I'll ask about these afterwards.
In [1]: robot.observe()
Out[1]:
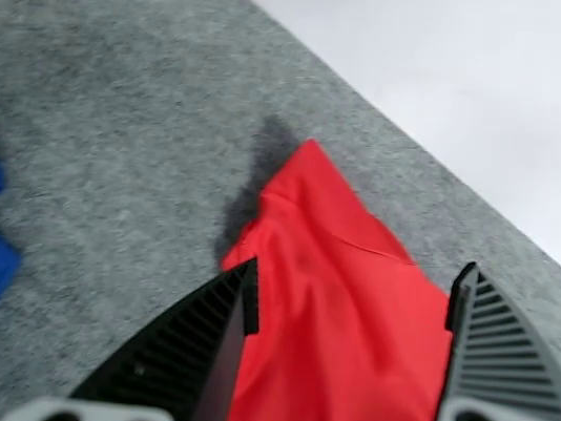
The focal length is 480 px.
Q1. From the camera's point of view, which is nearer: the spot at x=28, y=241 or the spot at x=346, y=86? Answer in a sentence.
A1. In the depth comparison of the spot at x=28, y=241 and the spot at x=346, y=86, the closer one is the spot at x=28, y=241.

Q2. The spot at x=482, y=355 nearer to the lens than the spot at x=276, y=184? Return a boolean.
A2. true

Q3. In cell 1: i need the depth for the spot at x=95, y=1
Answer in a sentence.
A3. The camera is separated from the spot at x=95, y=1 by 33.0cm.

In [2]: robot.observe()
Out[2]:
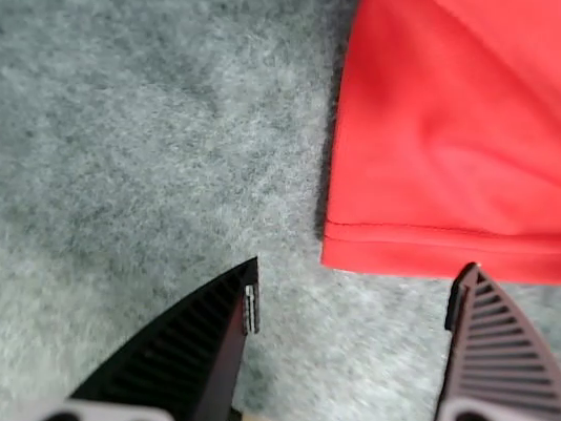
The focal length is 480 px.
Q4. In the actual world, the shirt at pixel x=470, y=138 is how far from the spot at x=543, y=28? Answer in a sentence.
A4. The straight-line distance between the shirt at pixel x=470, y=138 and the spot at x=543, y=28 is 3.5cm.

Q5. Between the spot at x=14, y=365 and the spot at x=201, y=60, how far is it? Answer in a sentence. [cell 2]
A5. The spot at x=201, y=60 and the spot at x=14, y=365 sit about 14.1cm from each other.

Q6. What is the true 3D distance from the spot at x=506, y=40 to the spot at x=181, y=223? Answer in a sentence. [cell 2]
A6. The real-world distance between the spot at x=506, y=40 and the spot at x=181, y=223 is approximately 11.4cm.

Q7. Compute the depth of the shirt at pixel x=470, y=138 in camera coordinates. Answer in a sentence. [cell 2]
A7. The estimated depth of the shirt at pixel x=470, y=138 from the camera is 14.2cm.

